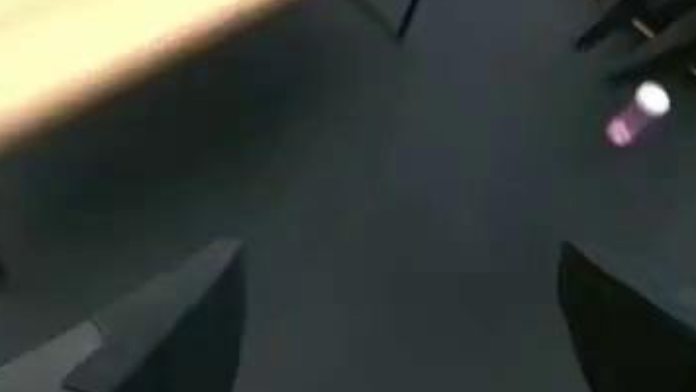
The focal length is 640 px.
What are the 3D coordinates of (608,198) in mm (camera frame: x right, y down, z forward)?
(231, 2, 567)

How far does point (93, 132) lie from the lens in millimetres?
495

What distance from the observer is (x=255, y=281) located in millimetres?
471

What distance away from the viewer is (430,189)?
1.754 feet

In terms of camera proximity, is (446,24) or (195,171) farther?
(446,24)

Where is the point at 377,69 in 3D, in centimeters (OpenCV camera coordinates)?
(2.7, -11.6, 57.9)

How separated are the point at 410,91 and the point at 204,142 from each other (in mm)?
191

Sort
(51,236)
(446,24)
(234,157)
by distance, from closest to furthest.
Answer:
(51,236) < (234,157) < (446,24)

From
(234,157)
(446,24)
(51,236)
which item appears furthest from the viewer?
(446,24)

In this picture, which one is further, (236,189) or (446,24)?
(446,24)

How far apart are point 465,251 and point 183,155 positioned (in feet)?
0.783

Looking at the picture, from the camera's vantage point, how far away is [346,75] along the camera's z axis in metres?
0.568

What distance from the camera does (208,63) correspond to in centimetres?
54.5

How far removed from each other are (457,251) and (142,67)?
0.283 m

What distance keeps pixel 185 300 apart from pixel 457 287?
1.440 feet

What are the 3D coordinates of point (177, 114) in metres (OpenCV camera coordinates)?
(-0.141, -0.067, 0.517)

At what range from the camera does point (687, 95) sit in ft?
2.107

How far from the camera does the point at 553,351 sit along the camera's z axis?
19.50 inches

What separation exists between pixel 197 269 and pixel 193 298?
0.40 inches

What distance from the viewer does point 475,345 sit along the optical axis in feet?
1.588

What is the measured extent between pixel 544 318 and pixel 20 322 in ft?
1.253

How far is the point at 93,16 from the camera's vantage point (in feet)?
1.210
